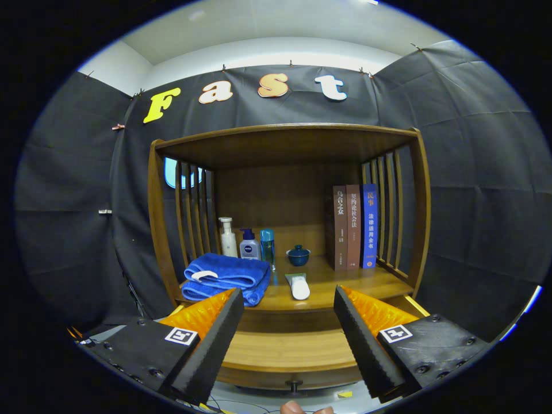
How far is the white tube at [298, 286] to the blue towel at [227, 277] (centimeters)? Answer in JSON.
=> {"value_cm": 14.9}
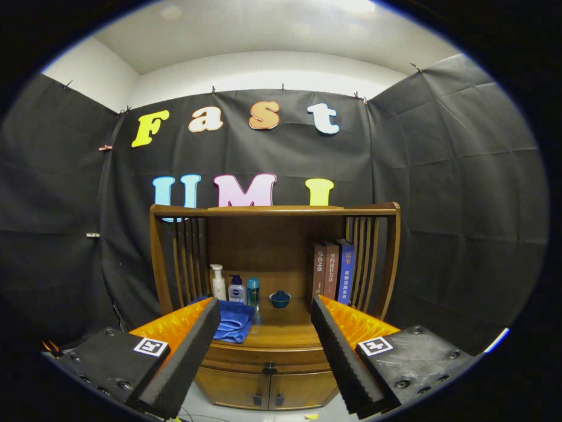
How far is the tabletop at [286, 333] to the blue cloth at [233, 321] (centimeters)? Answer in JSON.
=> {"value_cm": 15.2}
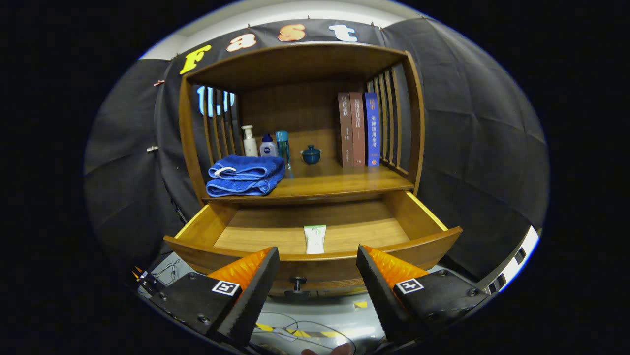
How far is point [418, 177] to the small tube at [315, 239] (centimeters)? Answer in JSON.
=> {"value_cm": 28.0}
